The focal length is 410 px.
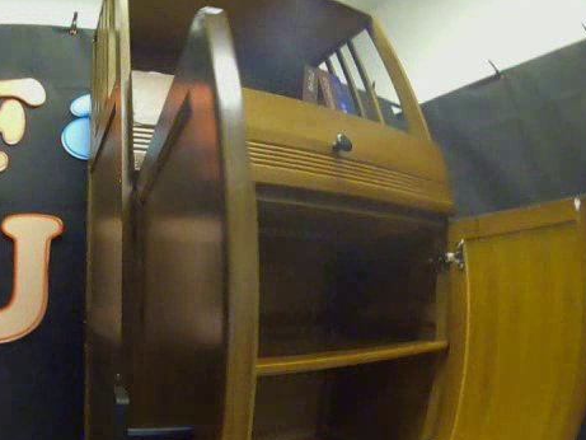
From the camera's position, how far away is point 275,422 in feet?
2.768

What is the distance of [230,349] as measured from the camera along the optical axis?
128 mm

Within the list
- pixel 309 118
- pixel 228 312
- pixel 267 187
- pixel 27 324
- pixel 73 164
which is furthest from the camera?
pixel 73 164

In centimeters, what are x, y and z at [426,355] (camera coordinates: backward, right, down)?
(-70.7, 27.5, 25.6)

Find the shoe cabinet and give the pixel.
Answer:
[296,234]

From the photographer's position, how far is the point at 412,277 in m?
0.776

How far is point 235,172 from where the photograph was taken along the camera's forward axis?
14.3 cm

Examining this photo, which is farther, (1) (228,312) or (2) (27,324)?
(2) (27,324)

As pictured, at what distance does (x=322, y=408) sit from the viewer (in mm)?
916

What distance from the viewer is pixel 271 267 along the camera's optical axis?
891mm

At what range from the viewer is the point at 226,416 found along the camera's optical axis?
0.121 m

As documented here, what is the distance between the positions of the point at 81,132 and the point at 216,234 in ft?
2.860

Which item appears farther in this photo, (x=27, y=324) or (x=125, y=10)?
(x=27, y=324)

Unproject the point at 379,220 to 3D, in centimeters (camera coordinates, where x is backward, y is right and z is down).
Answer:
(-65.3, 14.2, -0.3)

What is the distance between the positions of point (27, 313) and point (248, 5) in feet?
3.018

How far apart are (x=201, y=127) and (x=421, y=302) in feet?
2.222

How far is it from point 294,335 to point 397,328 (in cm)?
25.2

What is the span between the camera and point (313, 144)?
1.832 feet
